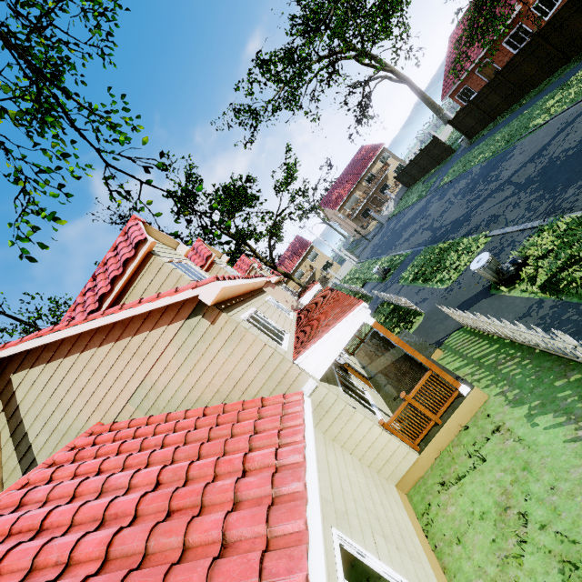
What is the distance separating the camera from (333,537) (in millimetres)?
3898

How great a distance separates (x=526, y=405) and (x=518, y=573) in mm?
2678

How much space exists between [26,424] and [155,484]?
4.95 meters

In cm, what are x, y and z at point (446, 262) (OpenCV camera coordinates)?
(706, -130, 1316)

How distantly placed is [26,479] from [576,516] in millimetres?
8300

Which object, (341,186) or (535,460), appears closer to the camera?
(535,460)

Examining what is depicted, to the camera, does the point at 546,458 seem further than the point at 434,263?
No

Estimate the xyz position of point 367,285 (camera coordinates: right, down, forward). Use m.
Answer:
(6.33, -0.41, 23.97)

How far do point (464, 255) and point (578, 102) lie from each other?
8.14m

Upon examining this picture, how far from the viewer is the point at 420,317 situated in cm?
1191

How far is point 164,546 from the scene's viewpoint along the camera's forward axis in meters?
3.06

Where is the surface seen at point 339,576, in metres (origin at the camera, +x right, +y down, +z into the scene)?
(0.57, 3.35, 3.42)

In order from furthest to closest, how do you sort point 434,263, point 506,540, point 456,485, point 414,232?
point 414,232, point 434,263, point 456,485, point 506,540

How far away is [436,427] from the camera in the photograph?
259 inches

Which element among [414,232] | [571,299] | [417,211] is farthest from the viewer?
[417,211]

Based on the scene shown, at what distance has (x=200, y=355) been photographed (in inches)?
257

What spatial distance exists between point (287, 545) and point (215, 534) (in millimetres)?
795

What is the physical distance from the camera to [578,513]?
12.9 ft

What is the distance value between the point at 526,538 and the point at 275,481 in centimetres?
385

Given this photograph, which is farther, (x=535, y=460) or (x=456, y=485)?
(x=456, y=485)

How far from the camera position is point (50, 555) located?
3.17 meters

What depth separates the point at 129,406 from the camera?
21.9 feet

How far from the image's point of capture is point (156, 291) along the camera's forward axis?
22.8 ft
